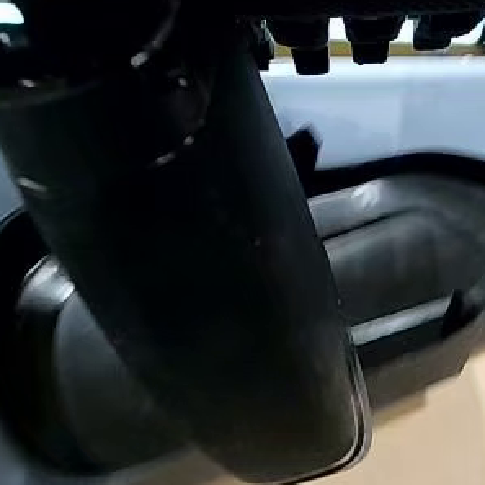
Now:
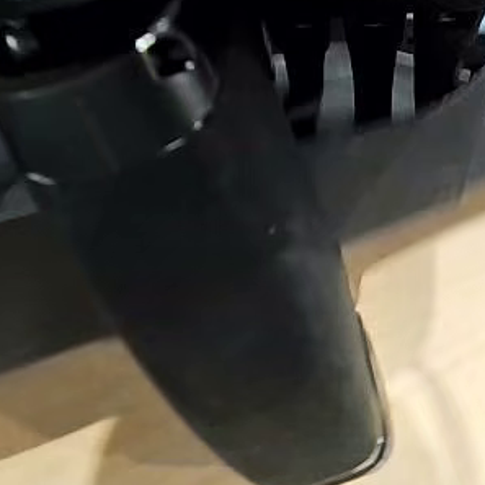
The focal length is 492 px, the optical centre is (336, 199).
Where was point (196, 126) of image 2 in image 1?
on the gripper
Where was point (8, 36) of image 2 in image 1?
on the gripper
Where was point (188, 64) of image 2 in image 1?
on the gripper
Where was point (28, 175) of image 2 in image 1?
on the gripper
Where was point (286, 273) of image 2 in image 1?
on the gripper
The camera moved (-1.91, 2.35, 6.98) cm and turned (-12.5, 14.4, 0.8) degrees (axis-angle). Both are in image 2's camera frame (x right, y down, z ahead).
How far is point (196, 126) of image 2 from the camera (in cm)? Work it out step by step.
Same point in image 1: it moves with the camera, so can't triangulate
Estimated depth ≈ 5.6 cm
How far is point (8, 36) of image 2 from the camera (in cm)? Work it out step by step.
Same point in image 1: it moves with the camera, so can't triangulate
Estimated depth ≈ 5.4 cm
